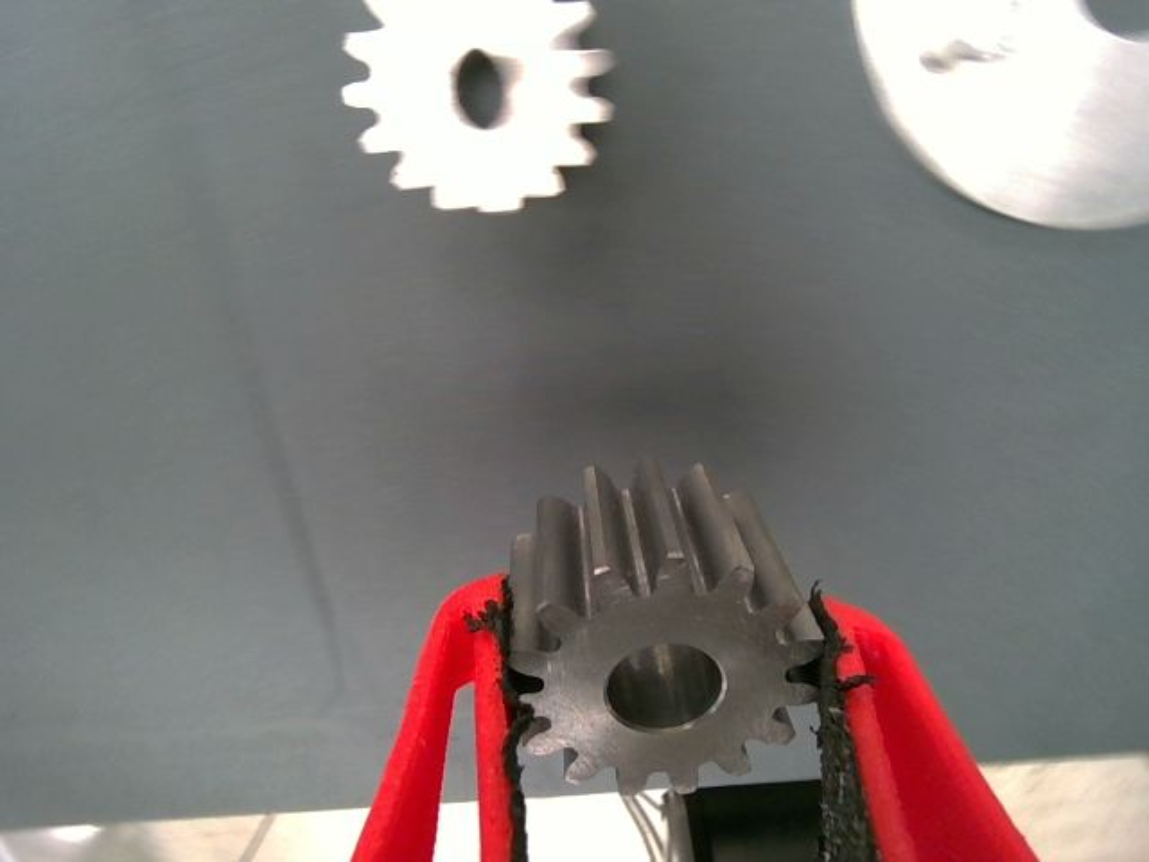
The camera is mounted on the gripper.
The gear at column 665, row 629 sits 3 in from the camera.
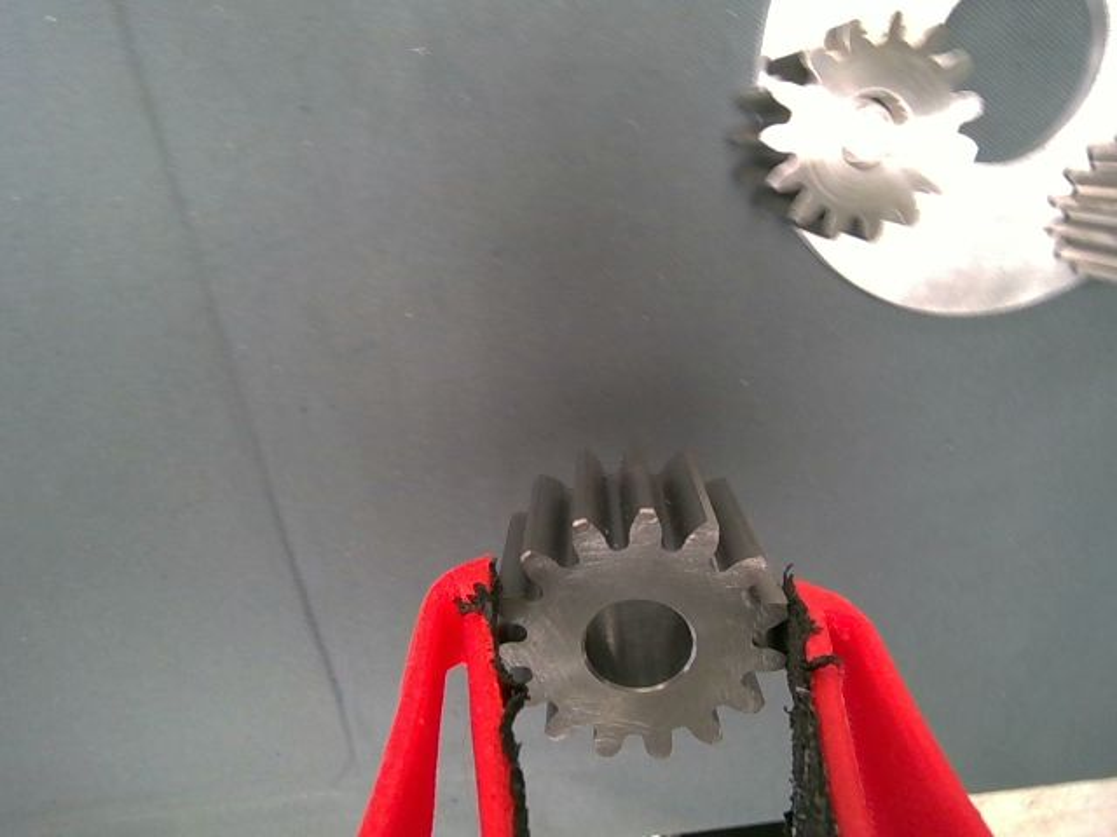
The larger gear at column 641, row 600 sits 4 in from the camera.
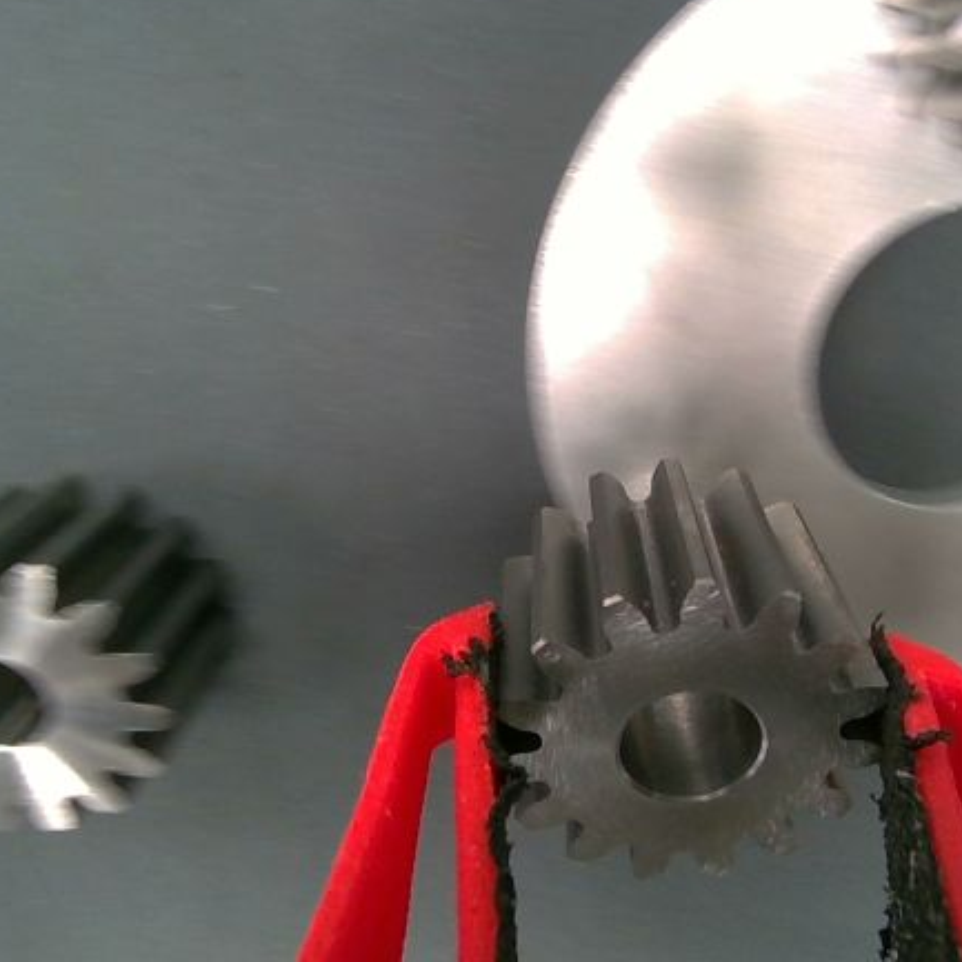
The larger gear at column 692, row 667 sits 3 in from the camera.
